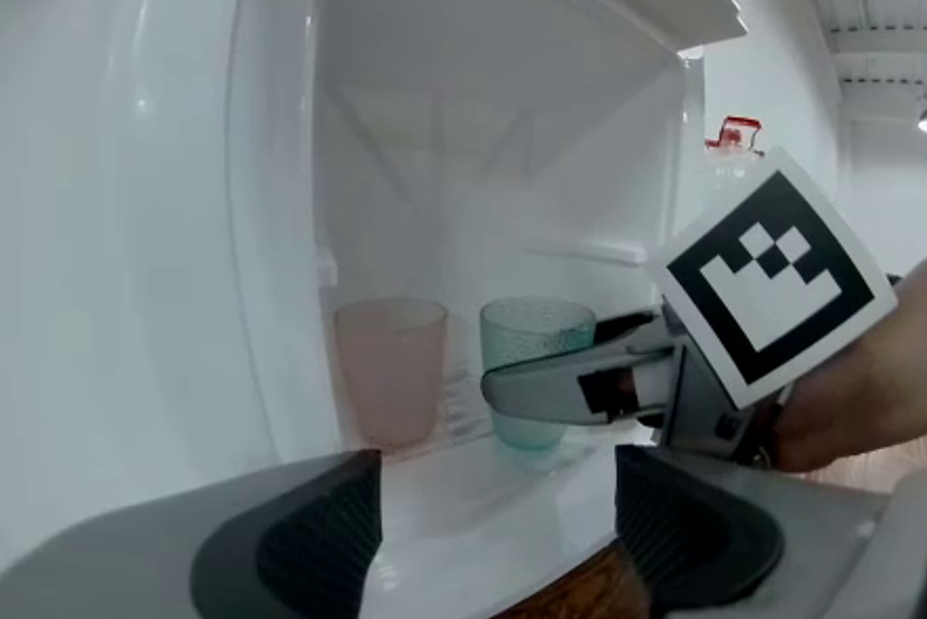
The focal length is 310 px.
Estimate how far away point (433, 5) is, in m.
0.196
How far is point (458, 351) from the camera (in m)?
0.341
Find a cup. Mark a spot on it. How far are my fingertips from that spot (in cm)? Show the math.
Where the fingertips would meet: at (485, 443), depth ≈ 11.0 cm
Cup: at (391, 340), depth ≈ 19.0 cm
Forward = object depth − fingertip depth = 19.0 − 11.0 = 8.0 cm
Right of the fingertips ≈ -5.3 cm
Down from the fingertips ≈ -2.7 cm
Straight-line distance = √(forward² + right² + down²) = √(8.0² + (-5.3)² + (-2.7)²) = 10.0 cm
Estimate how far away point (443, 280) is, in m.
0.313
